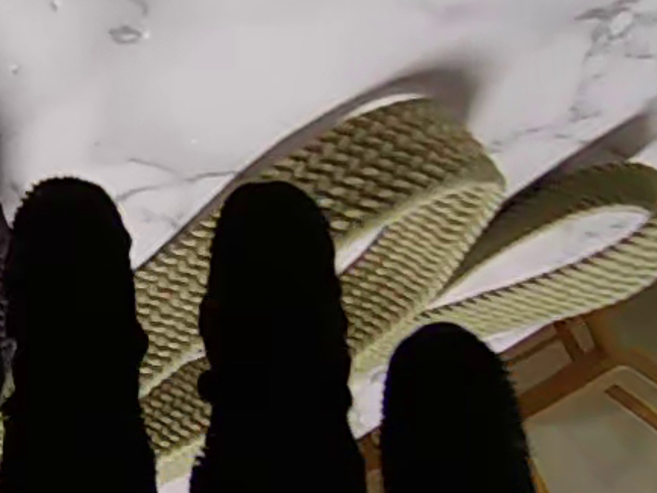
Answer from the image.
Estimate how far from the lens the spot at pixel (x=537, y=304) is. Use m. Round it. Digits only.

0.36

Can you tell how much farther the camera is from the spot at pixel (x=636, y=486) than from the spot at pixel (x=222, y=122), in m? Round it. Digits only.

0.49

From the camera, how far is the spot at pixel (x=161, y=31), in m? Round it. Digits only.

0.18

For the spot at pixel (x=339, y=91) and the spot at pixel (x=647, y=143), which is farther from the camera?

spot at pixel (x=647, y=143)

What's the distance to the spot at pixel (x=540, y=72) from the camera position, in m? Round it. Digits only.

0.29

